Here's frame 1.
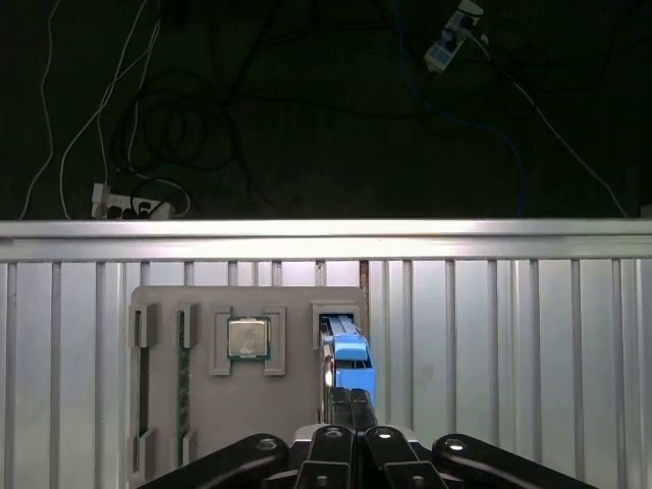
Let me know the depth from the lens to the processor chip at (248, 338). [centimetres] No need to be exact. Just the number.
34
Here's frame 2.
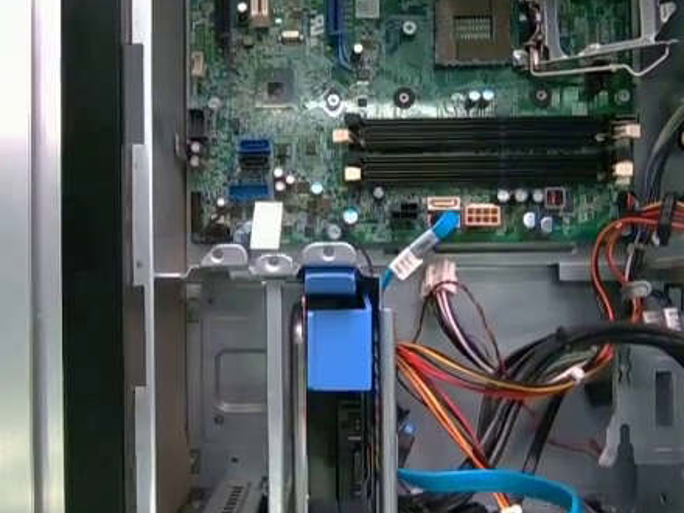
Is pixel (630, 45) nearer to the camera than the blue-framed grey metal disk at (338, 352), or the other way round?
blue-framed grey metal disk at (338, 352)
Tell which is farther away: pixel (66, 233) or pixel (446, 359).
pixel (446, 359)
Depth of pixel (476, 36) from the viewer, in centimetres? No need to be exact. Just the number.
35
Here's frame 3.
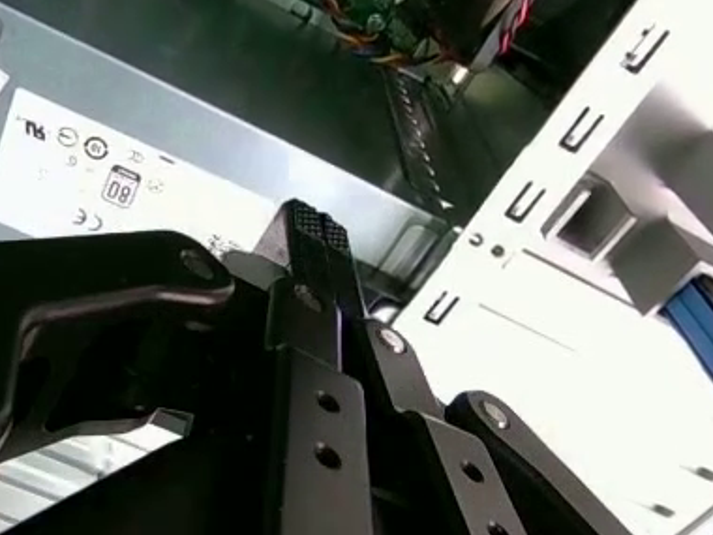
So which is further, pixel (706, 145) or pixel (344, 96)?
pixel (706, 145)
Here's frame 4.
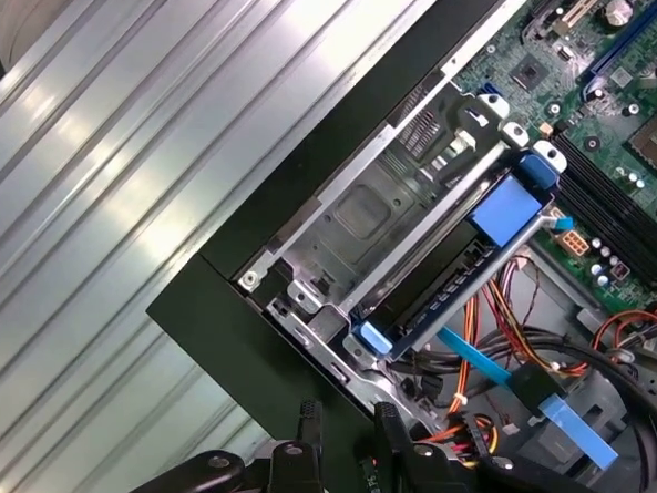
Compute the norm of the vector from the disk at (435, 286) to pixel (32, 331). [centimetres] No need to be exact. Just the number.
35
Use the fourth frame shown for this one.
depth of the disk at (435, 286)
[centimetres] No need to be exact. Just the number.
20
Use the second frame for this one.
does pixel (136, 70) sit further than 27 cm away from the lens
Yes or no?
No.
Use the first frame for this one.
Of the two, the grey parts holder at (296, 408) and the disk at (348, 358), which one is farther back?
grey parts holder
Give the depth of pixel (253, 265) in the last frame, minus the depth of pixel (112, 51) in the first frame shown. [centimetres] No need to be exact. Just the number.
-102
